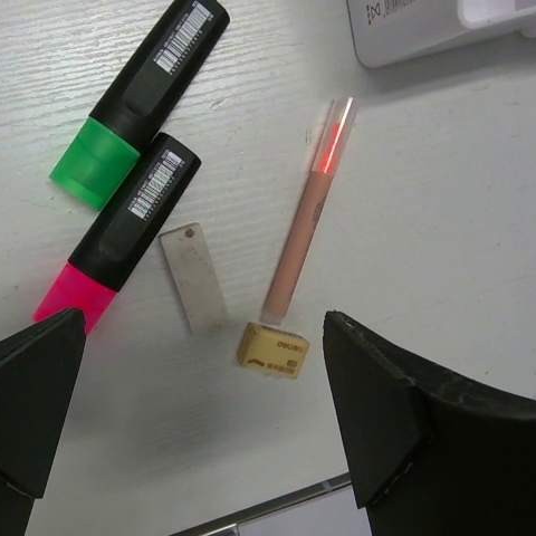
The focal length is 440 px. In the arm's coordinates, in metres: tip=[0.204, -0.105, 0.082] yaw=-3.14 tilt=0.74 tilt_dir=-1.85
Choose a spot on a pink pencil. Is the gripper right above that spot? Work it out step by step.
Pink pencil: pixel (306, 223)
Spot straight below the gripper: (174, 283)
Gap right in the picture ≈ 0.068 m
Gap up in the picture ≈ 0.027 m
Picture right, in the arm's axes = (cos(yaw), sin(yaw)) = (cos(-3.14), sin(-3.14)) = (-1.000, -0.002)
Picture up, in the arm's axes = (-sin(yaw), cos(yaw)) = (0.002, -1.000)
Move = gap right × picture right + gap up × picture up = 0.068 × (-1.000, -0.002) + 0.027 × (0.002, -1.000) = (-0.068, -0.027) m
New position = tip + move = (0.204, -0.105) + (-0.068, -0.027) = (0.136, -0.132) m
Length of the move = √((-0.068)² + (-0.027)²) = 0.073 m
Lined up (within 0.02 m)? 0.073 ≥ 0.02, so no
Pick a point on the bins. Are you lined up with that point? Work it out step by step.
Bins: pixel (415, 34)
Spot straight below the gripper: (174, 283)
Gap right in the picture ≈ 0.093 m
Gap up in the picture ≈ 0.105 m
Picture right, in the arm's axes = (cos(yaw), sin(yaw)) = (cos(-3.14), sin(-3.14)) = (-1.000, -0.002)
Picture up, in the arm's axes = (-sin(yaw), cos(yaw)) = (0.002, -1.000)
Move = gap right × picture right + gap up × picture up = 0.093 × (-1.000, -0.002) + 0.105 × (0.002, -1.000) = (-0.093, -0.105) m
New position = tip + move = (0.204, -0.105) + (-0.093, -0.105) = (0.111, -0.210) m
Length of the move = √((-0.093)² + (-0.105)²) = 0.140 m
Lined up (within 0.02 m)? 0.140 ≥ 0.02, so no
